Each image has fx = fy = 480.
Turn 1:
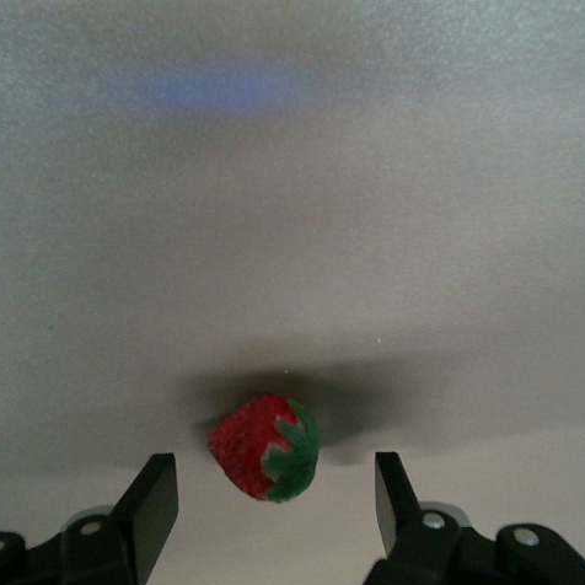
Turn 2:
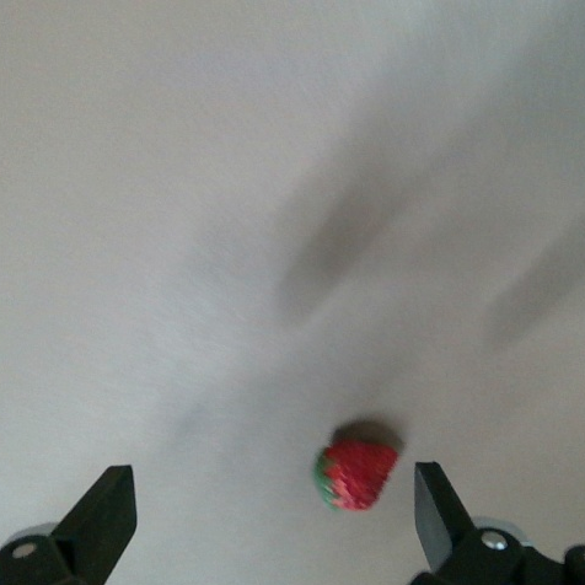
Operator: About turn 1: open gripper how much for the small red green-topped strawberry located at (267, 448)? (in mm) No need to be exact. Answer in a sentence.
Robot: From the image, the width of the small red green-topped strawberry located at (267, 448) is estimated at 31 millimeters.
